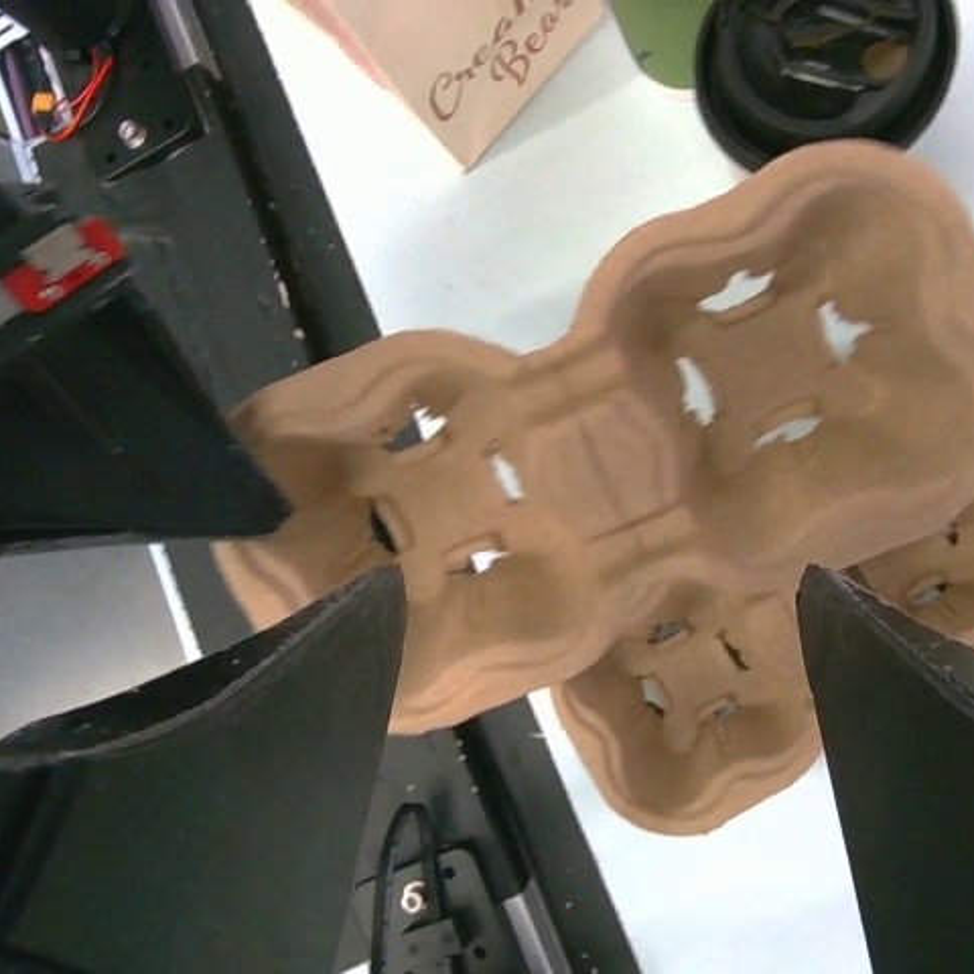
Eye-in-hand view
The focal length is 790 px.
How far the fingers are from the brown paper bag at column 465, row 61 in cm? No need to be exact.
30 centimetres
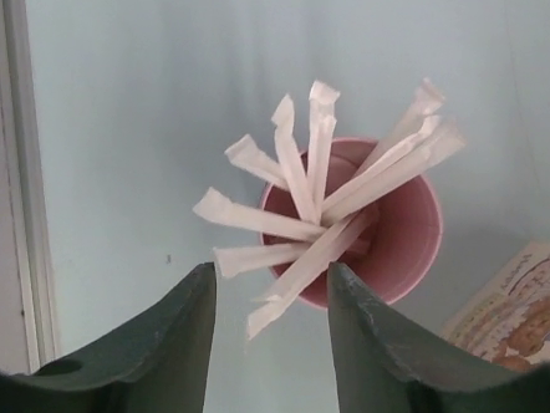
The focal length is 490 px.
How far the fingers are from the pink cup in cm? No need to be exact.
21 centimetres
